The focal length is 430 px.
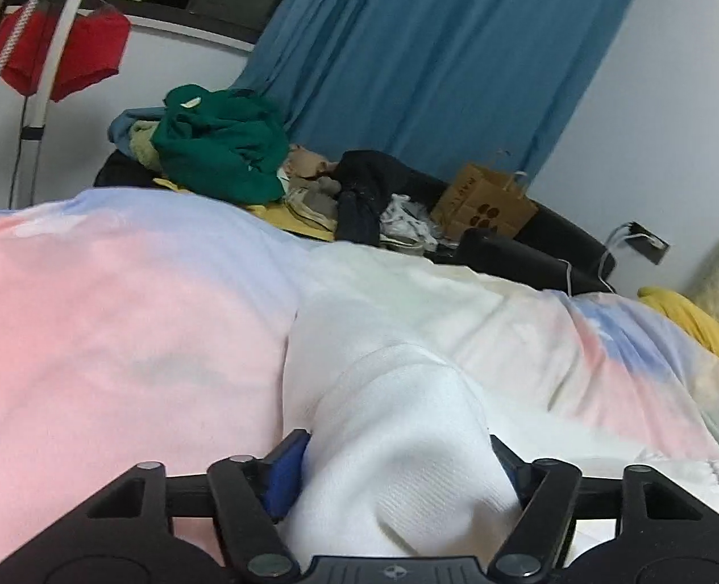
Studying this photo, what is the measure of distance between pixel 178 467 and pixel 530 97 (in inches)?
77.35

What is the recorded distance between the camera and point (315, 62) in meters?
1.364

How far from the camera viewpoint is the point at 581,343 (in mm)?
562

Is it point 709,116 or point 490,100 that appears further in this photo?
point 490,100

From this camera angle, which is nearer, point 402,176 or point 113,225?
point 113,225

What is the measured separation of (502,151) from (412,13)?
0.758 meters

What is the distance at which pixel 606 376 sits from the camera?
1.600ft

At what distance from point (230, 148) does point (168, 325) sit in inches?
36.54

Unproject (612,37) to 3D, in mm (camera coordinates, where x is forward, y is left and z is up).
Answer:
(1506, -1163, 1281)

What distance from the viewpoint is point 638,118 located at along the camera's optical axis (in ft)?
4.618

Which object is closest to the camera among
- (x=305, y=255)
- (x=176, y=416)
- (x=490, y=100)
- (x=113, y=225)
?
(x=176, y=416)

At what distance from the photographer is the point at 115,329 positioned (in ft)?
0.763

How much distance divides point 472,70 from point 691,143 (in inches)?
36.31

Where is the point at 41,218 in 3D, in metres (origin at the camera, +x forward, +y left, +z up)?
(0.282, 0.269, 0.070)

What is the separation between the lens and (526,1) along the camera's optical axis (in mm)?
1381

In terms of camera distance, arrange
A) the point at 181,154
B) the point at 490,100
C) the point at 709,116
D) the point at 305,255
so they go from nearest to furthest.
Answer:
the point at 305,255 < the point at 181,154 < the point at 709,116 < the point at 490,100

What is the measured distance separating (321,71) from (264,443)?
1.455 meters

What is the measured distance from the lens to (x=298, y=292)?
1.171 ft

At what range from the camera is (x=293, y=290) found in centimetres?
35.5

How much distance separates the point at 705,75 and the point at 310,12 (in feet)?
4.990

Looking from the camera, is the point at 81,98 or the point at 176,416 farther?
the point at 81,98

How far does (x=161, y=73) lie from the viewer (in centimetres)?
123.2

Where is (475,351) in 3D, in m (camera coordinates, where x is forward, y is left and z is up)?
(0.418, -0.117, -0.059)
